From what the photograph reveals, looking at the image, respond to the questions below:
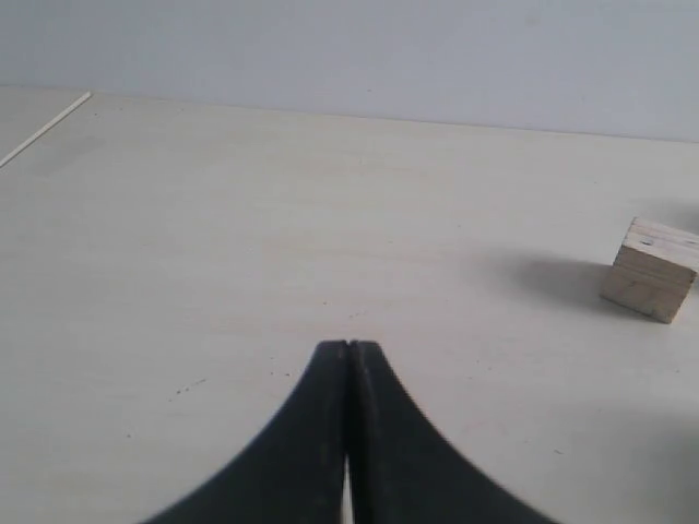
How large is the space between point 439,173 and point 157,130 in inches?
12.69

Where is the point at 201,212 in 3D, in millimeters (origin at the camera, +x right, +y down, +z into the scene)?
(-131, -23, 485)

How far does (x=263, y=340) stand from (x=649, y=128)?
54.2 centimetres

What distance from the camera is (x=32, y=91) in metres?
0.689

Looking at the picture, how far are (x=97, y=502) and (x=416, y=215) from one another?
12.95 inches

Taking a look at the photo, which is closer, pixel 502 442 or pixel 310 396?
pixel 310 396

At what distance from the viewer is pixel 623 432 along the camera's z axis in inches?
12.39

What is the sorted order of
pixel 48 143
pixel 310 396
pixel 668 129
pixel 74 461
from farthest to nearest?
pixel 668 129 → pixel 48 143 → pixel 74 461 → pixel 310 396

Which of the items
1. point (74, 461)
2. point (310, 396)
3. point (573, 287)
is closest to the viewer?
point (310, 396)

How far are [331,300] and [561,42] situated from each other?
41.6 centimetres

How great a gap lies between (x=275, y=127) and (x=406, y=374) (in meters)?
0.390

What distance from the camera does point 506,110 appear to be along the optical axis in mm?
653

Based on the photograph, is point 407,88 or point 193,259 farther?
point 407,88

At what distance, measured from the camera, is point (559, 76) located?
623 mm

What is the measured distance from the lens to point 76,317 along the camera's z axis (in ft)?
1.221

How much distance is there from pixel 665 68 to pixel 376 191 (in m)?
0.364

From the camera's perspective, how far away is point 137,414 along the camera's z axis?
311mm

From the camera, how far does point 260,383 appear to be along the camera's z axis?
332 mm

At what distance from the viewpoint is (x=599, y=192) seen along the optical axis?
0.537 m

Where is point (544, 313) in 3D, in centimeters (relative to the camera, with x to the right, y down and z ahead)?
(14.3, 5.5, 39.3)

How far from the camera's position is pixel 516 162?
58.6 centimetres

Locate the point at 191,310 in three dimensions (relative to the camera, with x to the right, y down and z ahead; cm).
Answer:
(-11.0, 5.2, 38.1)
